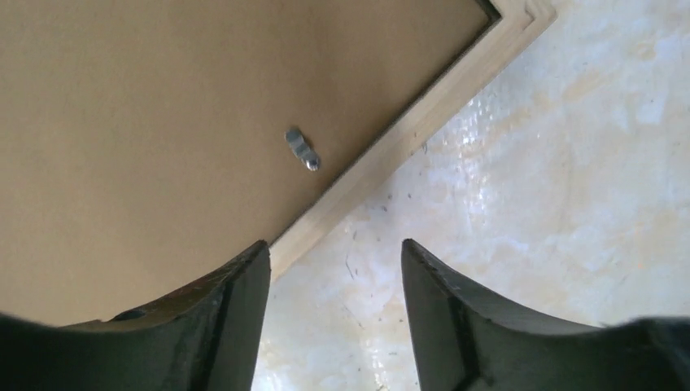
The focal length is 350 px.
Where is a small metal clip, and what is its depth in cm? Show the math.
Location: (303, 151)
Edge pixels: (288, 130), (316, 169)
Span in the image = √((316 - 288)² + (169 - 130)²) = 48 px
Real span ≈ 2.4 cm
Distance from the camera = focal length × real span / span in the image = 350 × 2.4 / 48 = 17.5 cm
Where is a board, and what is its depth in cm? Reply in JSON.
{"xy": [159, 90], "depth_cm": 17.6}
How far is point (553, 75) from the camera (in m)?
0.16
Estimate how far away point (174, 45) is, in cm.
16.8
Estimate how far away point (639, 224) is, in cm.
18.2
